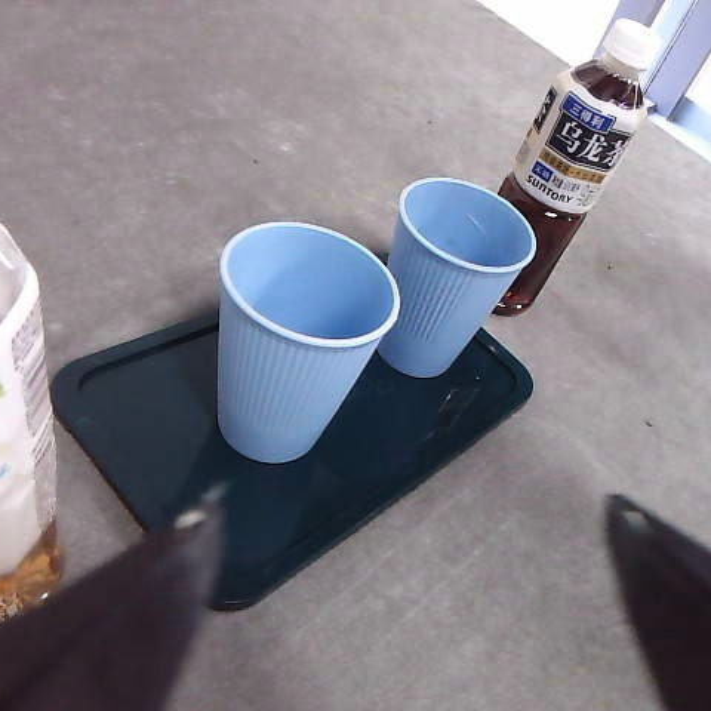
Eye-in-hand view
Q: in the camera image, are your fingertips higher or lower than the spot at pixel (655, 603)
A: Higher.
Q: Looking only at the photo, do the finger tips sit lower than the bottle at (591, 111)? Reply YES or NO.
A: YES.
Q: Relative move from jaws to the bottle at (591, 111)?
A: Right 10.7cm / up 6.7cm / forward 33.1cm.
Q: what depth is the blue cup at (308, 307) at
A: 37.2cm.
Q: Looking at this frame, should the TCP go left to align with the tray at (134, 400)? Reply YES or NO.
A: YES.
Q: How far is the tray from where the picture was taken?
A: 37.1cm.
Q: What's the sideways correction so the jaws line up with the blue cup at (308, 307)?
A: Left 5.9cm.
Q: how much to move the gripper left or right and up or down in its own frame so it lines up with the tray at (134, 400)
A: Left 15.5cm / down 8.2cm.
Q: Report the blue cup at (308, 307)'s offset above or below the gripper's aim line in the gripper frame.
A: Down 3.4cm.
